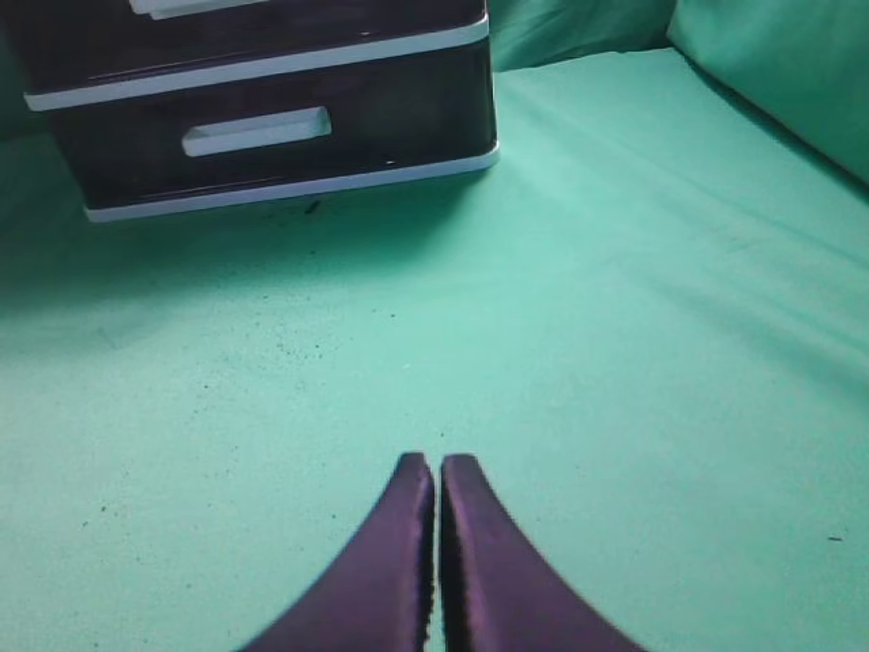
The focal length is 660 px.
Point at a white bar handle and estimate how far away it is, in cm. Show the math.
Location: (308, 122)
Opposite edges: (182, 143), (330, 121)
Span in the image = √((330 − 182)² + (143 − 121)²) = 150 px
Real span ≈ 10.0 cm
Distance = focal length × real span / span in the image = 660 × 10.0 / 150 = 44.0 cm
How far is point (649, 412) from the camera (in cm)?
28.4
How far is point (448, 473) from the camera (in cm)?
10.5
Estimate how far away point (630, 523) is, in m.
0.245
